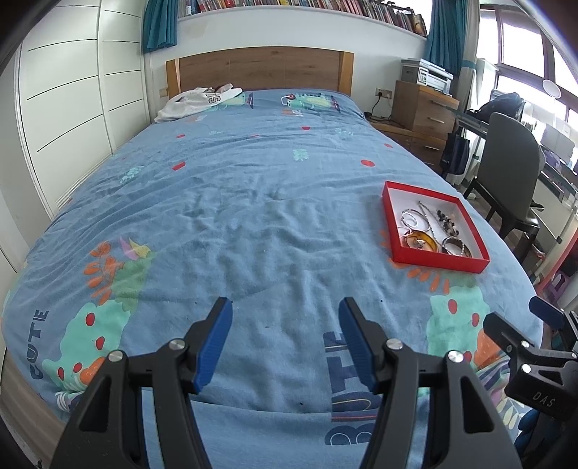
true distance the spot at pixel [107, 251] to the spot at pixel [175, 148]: 20.0 inches.
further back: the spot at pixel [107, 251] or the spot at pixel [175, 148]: The spot at pixel [175, 148].
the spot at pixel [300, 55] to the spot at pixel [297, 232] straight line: 69.3 inches.
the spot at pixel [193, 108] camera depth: 45.8 inches.
